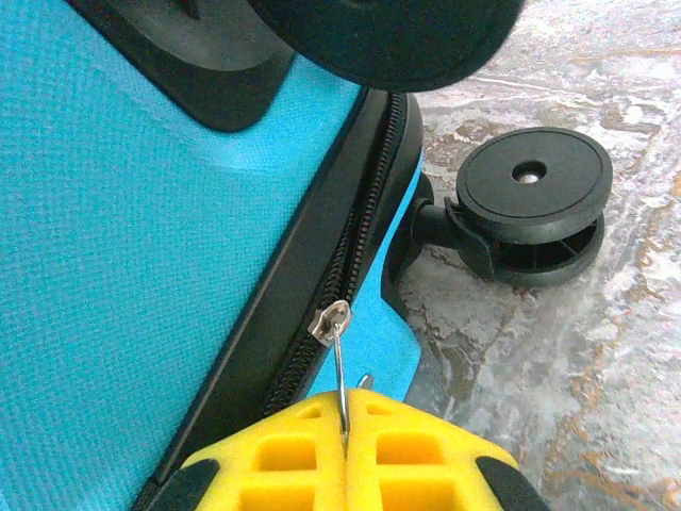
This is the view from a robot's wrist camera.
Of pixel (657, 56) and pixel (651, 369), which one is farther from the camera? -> It would be pixel (657, 56).
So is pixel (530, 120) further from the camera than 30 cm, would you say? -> no
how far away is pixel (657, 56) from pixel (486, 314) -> They're about 16.0 cm apart.
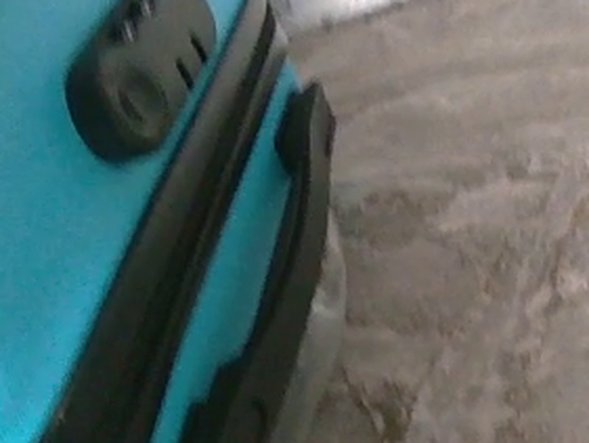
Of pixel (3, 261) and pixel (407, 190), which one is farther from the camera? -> It would be pixel (407, 190).
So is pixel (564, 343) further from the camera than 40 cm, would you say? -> no
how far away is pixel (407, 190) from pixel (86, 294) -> They're about 23.7 cm apart.
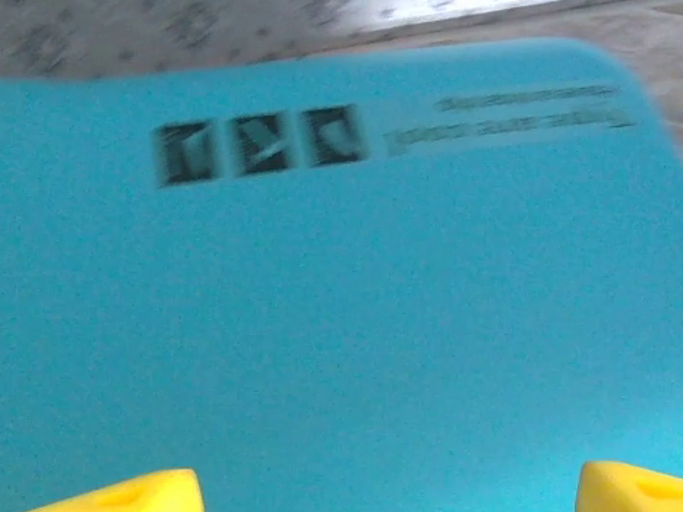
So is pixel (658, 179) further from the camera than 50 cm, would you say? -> no
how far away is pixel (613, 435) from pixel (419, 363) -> They're about 6.9 cm apart.
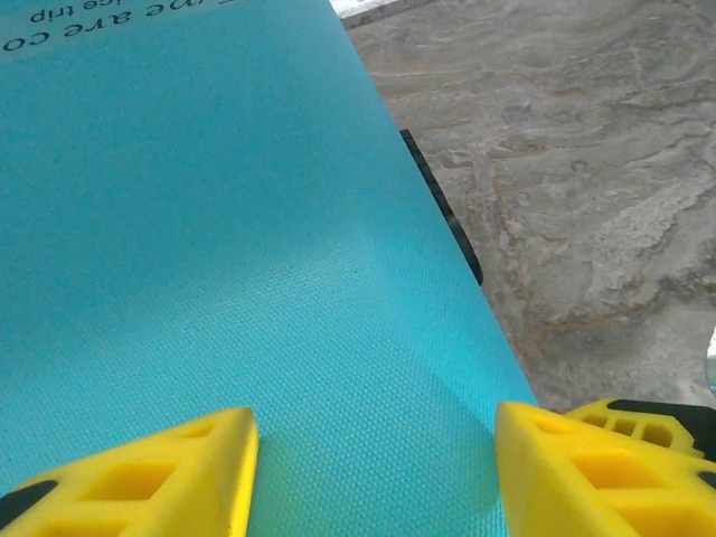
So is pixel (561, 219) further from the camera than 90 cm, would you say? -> no
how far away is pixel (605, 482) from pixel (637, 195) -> They're about 35.6 cm apart.
